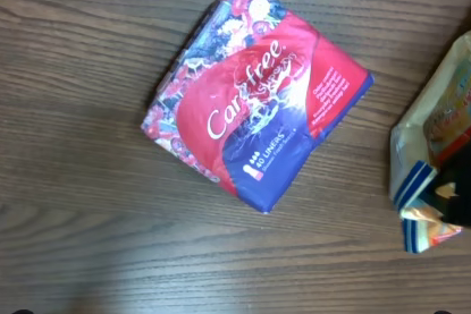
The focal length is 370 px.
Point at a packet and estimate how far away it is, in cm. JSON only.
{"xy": [252, 104], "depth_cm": 25.5}
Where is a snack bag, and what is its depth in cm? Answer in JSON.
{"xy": [440, 121], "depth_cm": 30.9}
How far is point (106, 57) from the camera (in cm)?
28.8
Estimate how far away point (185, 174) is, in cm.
32.3
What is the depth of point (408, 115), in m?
0.326
